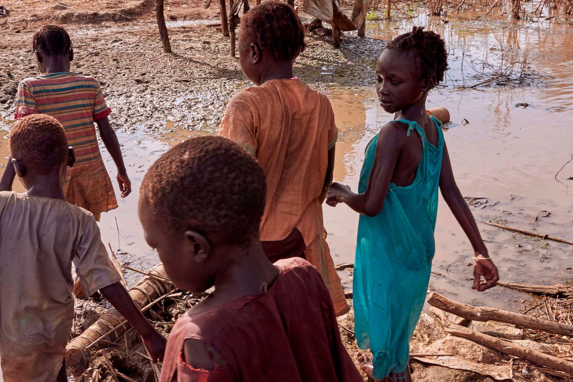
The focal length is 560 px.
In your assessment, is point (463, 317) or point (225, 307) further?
point (463, 317)

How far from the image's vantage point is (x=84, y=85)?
2930mm

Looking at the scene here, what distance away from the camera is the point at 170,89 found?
833 cm

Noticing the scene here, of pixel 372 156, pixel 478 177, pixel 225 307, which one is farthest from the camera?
pixel 478 177

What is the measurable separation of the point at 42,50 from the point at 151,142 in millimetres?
3604

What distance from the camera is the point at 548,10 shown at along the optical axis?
545 inches

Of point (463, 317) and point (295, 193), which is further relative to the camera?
point (463, 317)

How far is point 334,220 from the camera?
471cm

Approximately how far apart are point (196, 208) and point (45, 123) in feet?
4.20

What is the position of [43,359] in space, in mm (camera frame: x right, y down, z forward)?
(-896, 620, 2137)

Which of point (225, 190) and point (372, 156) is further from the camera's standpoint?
point (372, 156)

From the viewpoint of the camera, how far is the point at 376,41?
459 inches

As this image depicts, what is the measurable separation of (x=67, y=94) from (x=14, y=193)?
0.96 m

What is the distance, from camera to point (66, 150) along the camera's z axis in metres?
2.11

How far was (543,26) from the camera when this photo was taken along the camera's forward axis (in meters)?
13.5

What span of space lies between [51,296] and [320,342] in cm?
130

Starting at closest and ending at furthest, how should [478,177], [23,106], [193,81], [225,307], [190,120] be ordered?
[225,307] < [23,106] < [478,177] < [190,120] < [193,81]

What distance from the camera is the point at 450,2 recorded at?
15924 mm

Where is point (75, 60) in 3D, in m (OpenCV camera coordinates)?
(-3.71, -2.30, 9.84)

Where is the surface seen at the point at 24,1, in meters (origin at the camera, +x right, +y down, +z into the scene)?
(-7.42, -5.40, 15.86)

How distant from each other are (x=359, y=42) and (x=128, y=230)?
812cm

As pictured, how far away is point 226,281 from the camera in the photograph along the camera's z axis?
1095 millimetres

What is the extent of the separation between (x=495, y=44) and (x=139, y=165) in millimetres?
8851
